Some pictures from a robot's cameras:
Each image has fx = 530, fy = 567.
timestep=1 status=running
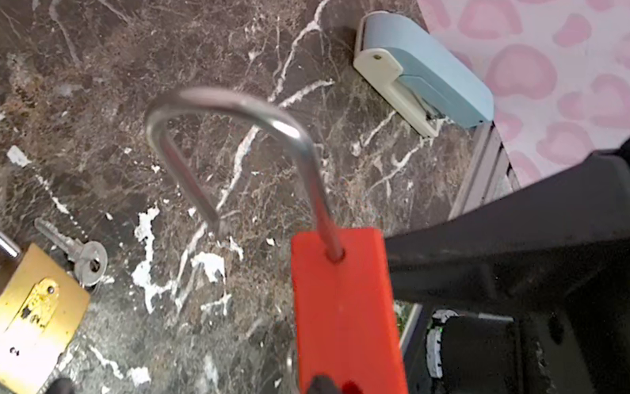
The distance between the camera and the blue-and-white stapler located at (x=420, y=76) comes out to 18.9 inches.
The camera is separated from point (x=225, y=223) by 13.0 inches.
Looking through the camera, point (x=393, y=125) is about 20.6 inches away.
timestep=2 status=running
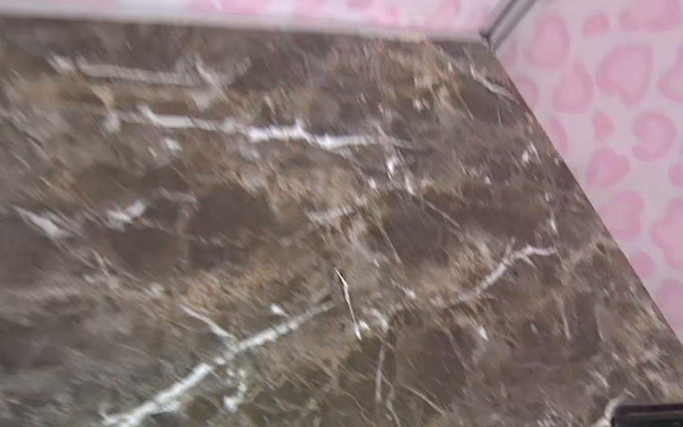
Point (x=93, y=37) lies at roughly 17.2 inches from the camera.
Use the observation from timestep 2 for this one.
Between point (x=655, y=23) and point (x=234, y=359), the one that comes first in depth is point (x=234, y=359).
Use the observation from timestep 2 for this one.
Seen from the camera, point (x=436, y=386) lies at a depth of 15.9 inches.
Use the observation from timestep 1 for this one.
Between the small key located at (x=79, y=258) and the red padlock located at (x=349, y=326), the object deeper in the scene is the small key.
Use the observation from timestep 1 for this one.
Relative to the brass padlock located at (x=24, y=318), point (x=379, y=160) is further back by 11.3 inches.
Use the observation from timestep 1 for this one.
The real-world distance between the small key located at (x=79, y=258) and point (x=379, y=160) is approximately 12.0 inches.
